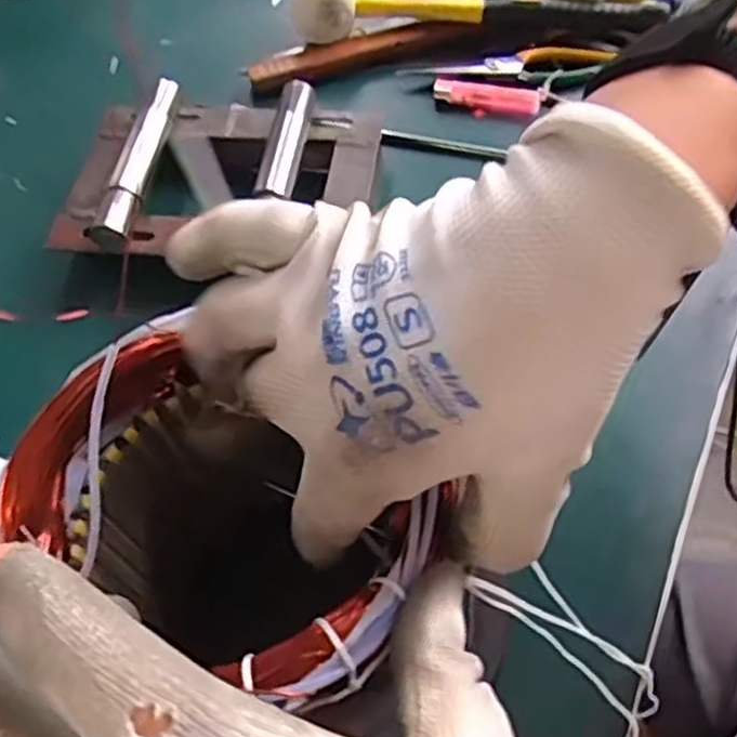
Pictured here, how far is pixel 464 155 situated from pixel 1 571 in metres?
0.46

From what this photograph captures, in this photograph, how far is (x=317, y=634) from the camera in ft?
0.69

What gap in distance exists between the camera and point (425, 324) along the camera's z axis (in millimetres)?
188

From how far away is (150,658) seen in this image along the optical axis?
0.481 ft

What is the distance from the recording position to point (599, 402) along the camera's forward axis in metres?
0.19

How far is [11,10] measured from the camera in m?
0.70

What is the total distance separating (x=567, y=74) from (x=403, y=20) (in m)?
0.13

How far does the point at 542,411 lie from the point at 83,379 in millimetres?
150

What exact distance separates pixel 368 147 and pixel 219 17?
0.25m

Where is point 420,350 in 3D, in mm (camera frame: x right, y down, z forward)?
(13, -5, 188)

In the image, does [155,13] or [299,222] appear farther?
[155,13]

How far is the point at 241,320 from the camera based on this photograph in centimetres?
22.4

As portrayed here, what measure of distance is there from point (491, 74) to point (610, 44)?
10.0 cm

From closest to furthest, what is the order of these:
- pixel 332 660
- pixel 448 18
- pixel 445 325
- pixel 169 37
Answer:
pixel 445 325, pixel 332 660, pixel 448 18, pixel 169 37

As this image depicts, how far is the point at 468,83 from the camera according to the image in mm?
566

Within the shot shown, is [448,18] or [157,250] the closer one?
[157,250]

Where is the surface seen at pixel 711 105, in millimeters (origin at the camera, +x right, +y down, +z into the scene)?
(84, -65, 184)

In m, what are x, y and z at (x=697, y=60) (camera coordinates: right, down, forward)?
(0.083, -0.078, 0.189)

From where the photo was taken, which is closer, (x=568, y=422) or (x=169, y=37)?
(x=568, y=422)

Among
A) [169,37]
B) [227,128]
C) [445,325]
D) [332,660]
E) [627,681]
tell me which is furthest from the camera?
[169,37]

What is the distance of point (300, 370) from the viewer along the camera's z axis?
212 mm

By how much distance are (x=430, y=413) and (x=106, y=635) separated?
3.30 inches

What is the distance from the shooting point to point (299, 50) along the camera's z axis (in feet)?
1.98
